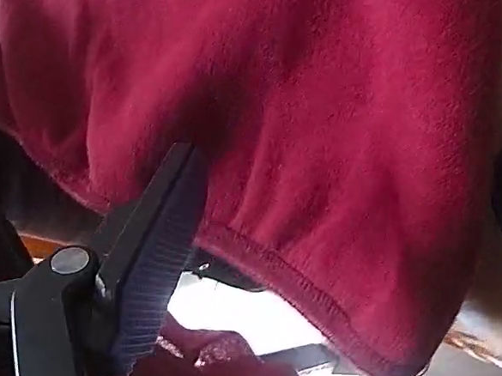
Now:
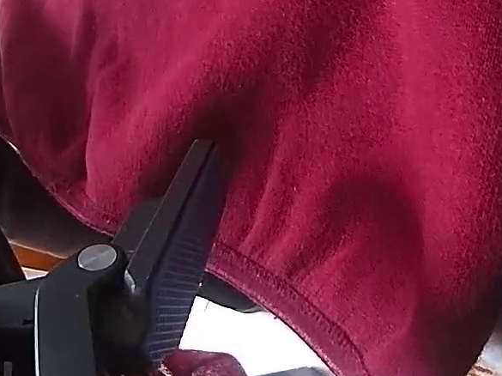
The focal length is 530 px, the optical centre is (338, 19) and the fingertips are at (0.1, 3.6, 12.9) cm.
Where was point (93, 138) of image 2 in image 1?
[93, 127]
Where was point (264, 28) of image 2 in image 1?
[246, 17]
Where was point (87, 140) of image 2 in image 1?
[87, 129]
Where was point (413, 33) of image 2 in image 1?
[381, 20]
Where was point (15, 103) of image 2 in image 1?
[18, 98]
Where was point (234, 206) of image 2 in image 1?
[225, 185]
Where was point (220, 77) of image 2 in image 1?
[207, 64]
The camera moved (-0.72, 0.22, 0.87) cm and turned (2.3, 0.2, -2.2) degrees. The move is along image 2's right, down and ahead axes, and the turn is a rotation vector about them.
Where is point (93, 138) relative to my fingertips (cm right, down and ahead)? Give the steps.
Match in image 1: (93, 127)
Lens distortion: too large to triangulate
Estimated depth ≈ 16.5 cm
Right of the camera ≈ -8.4 cm
Down from the camera ≈ 4.1 cm
From the fingertips = (right, down, depth) − fingertips = (-8.4, 4.1, 16.5) − (0.1, 3.6, 12.9) = (-8.5, 0.5, 3.6) cm
Between the fingers? no
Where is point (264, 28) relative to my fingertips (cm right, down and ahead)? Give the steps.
Match in image 1: (246, 17)
Lens distortion: small
Without the rotation = (246, 17) rotated by (-2.3, -0.2, 2.2) degrees = (244, 35)
Disparity in x = 244 − 264 = -20 px
Pixels from centre = 244 − 338 = -94 px
Depth = (focal length × move right − pixels from centre × move ahead) / disparity = (530 × (-0.72) − (-94) × 0.87) / (-20) = (-381.6 − (-81.78)) / (-20) = -299.82 / (-20) = 15.0 cm
Right of the camera = (x − centre x) × depth / focal length = (264 − 338) × 15.0 / 530 = -2.1 cm
Down from the camera = (y − centre y) × depth / focal length = (28 − 19) × 15.0 / 530 = 0.3 cm
From the fingertips = (right, down, depth) − fingertips = (-2.1, 0.3, 15.0) − (0.1, 3.6, 12.9) = (-2.2, -3.3, 2.1) cm
Between the fingers? no
